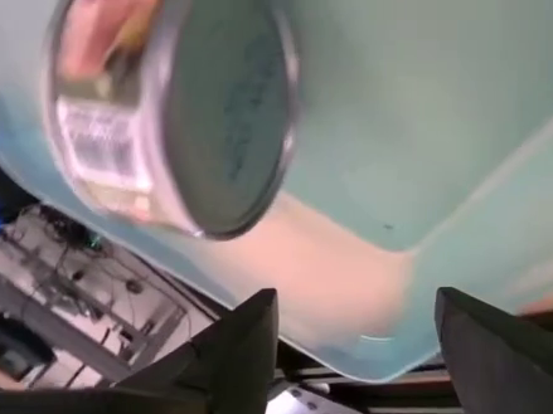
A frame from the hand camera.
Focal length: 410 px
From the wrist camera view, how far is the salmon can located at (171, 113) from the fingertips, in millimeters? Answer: 67 millimeters
